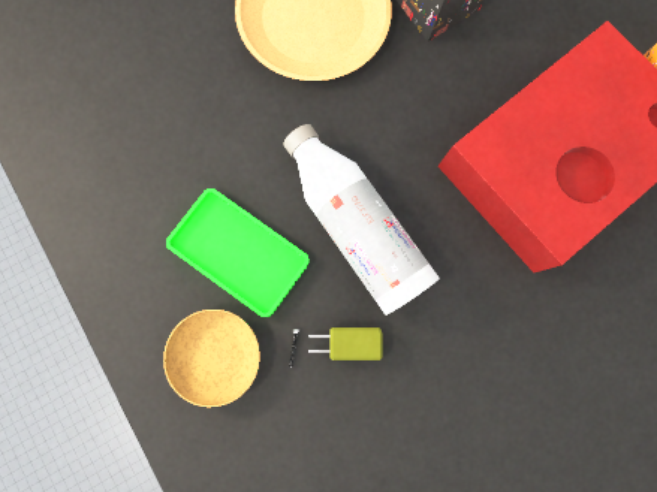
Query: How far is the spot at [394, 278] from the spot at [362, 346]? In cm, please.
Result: 7 centimeters
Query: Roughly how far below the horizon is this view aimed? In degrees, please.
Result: 79°
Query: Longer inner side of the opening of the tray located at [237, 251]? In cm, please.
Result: 11 centimeters
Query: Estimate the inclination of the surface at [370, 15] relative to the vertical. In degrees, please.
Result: 67°
